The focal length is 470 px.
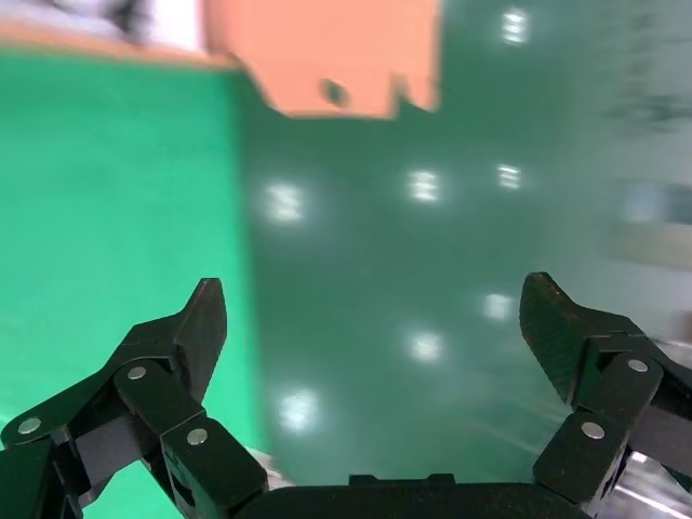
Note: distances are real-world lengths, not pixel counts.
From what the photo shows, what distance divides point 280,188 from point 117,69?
187 millimetres

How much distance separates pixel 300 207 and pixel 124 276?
199 millimetres

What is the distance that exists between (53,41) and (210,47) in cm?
12.9

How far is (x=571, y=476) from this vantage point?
0.072 meters

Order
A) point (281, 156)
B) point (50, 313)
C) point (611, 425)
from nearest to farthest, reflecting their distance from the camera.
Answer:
point (611, 425)
point (50, 313)
point (281, 156)

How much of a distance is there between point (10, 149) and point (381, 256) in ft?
1.355

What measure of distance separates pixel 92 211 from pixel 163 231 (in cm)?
6.2

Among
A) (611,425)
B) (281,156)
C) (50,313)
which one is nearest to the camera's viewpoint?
(611,425)

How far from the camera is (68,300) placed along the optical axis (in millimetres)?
369

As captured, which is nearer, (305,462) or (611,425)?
(611,425)

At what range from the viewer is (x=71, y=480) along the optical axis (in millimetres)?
88

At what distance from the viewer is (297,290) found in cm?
53.4

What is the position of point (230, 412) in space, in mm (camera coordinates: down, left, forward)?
(158, 119, 483)

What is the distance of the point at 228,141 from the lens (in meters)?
0.455

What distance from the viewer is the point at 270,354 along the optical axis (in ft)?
1.686

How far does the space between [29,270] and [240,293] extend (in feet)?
0.612

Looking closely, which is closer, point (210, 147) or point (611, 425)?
point (611, 425)

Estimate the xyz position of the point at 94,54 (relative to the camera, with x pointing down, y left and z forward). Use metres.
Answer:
(-0.160, 0.196, 0.364)

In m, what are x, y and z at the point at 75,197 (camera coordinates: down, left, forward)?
(-0.048, 0.211, 0.365)

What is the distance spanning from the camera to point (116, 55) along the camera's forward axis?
374mm

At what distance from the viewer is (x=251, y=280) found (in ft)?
1.604

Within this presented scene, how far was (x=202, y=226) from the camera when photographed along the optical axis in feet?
1.457

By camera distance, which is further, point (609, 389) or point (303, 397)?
point (303, 397)
